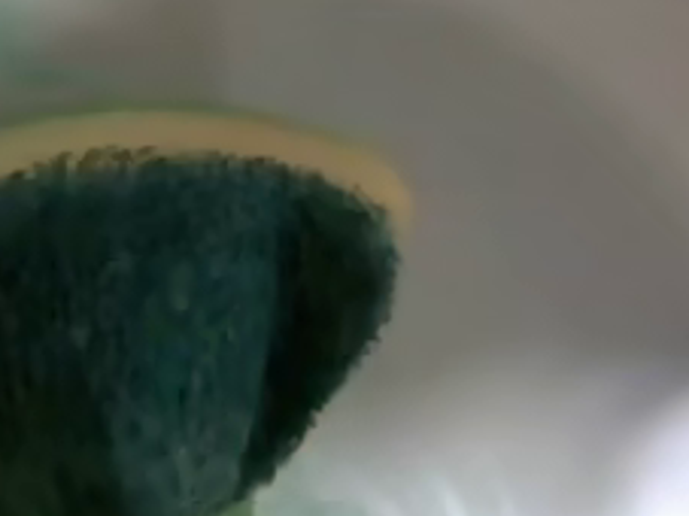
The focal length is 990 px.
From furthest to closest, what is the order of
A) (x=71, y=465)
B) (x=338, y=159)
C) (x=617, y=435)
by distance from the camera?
(x=617, y=435)
(x=338, y=159)
(x=71, y=465)

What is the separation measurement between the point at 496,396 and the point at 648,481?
1.06 inches

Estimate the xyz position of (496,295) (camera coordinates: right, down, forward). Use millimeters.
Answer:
(17, 4, 125)

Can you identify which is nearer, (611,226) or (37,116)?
(37,116)

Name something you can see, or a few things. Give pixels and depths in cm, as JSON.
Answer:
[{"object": "green-and-yellow sponge", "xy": [98, 329], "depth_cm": 8.3}, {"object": "plate", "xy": [587, 159], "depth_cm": 12.6}]

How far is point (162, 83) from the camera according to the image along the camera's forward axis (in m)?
0.101

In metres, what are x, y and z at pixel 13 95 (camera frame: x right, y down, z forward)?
(-0.033, -0.016, 0.094)

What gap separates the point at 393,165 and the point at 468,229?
1.3 centimetres

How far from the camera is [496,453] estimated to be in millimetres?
129

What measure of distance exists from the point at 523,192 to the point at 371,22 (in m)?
0.029

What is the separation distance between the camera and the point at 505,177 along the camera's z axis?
122 millimetres

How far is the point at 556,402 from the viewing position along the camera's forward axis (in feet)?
0.433

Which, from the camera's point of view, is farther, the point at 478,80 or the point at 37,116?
the point at 478,80

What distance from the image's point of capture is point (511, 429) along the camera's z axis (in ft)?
0.425

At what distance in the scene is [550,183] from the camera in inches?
4.92

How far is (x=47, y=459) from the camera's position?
0.266ft

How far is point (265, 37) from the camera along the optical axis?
0.342 feet
